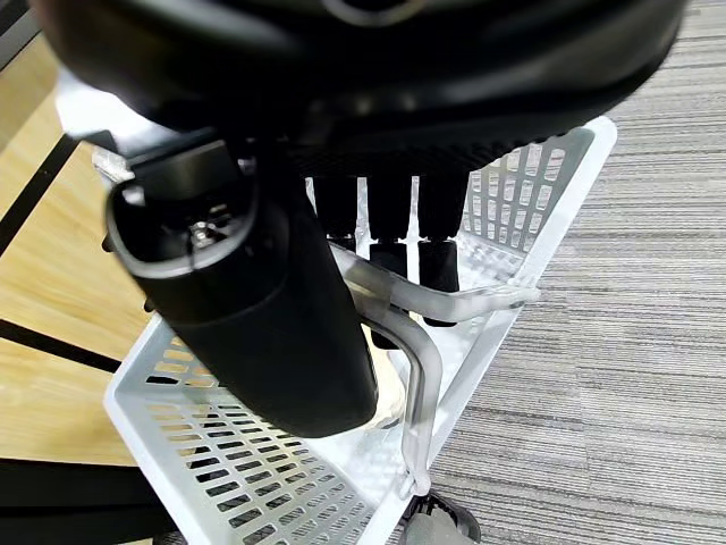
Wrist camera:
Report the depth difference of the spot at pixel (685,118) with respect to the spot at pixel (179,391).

About 409 millimetres.

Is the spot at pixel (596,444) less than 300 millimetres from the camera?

no

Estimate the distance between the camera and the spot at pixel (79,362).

Somewhere near 399 millimetres.

